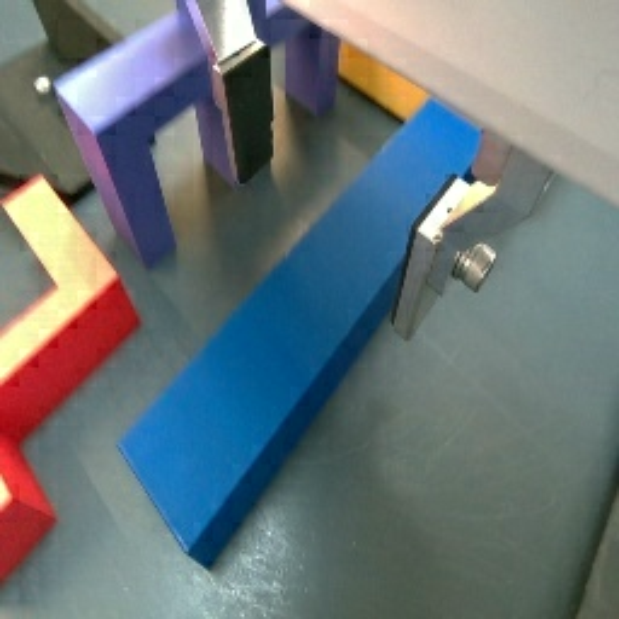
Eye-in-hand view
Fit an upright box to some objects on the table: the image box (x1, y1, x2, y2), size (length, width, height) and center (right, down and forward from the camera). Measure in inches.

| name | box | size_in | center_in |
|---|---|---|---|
| blue rectangular block | [118, 102, 479, 566] | [7.6, 1.5, 1.4] | [0.6, -0.2, 6.8] |

